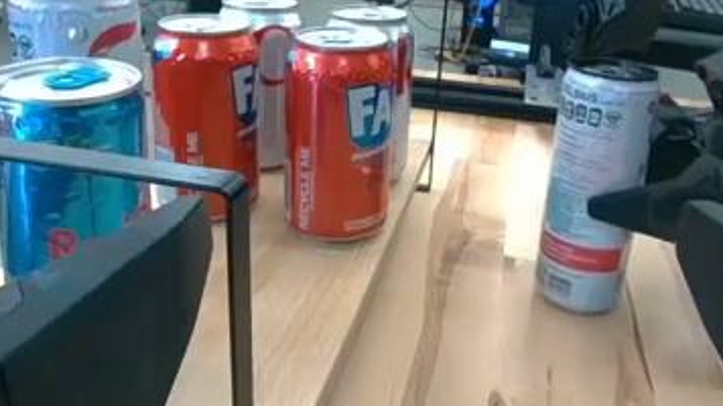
**Question:** If the gripper slid straight sideways into the blue can near (63, 102), which side of the blue can near (63, 102), as the camera sees it, would take the hit, right or left?
A. right B. left
**Answer:** A. right

**Question:** Which is nearer to bumping into the top border of the picture: the white-and-red can near (267, 11) or the blue can near (63, 102)?
A. the white-and-red can B. the blue can
**Answer:** A. the white-and-red can

**Question:** If the image were mirrored left to right before planning, on which side, right or left, would the blue can near (63, 102) appear?
A. right B. left
**Answer:** A. right

